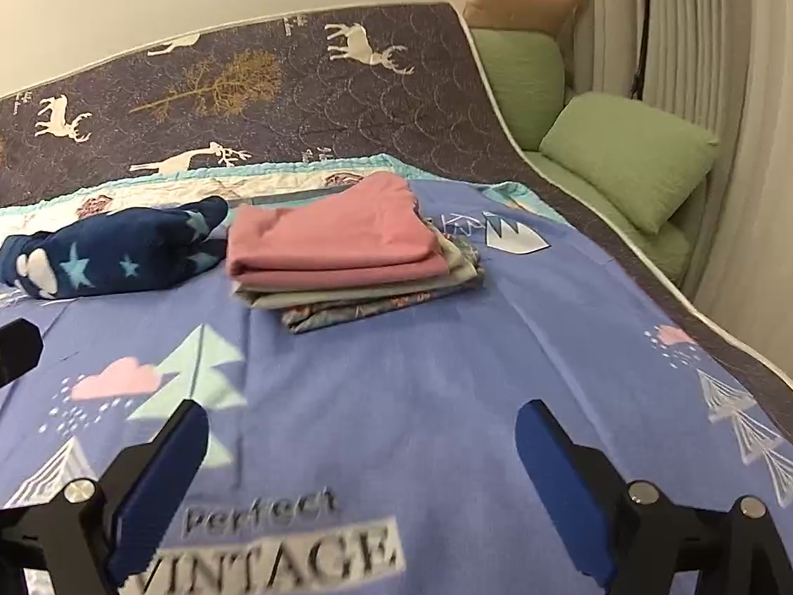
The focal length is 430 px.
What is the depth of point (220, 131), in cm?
102.6
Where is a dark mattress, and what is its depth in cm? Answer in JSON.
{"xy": [267, 91], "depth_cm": 108.6}
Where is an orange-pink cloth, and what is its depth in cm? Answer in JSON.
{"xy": [365, 234], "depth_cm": 42.2}
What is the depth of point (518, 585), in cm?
17.3
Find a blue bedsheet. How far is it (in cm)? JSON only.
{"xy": [365, 579], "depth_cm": 18.5}
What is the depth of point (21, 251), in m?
0.462
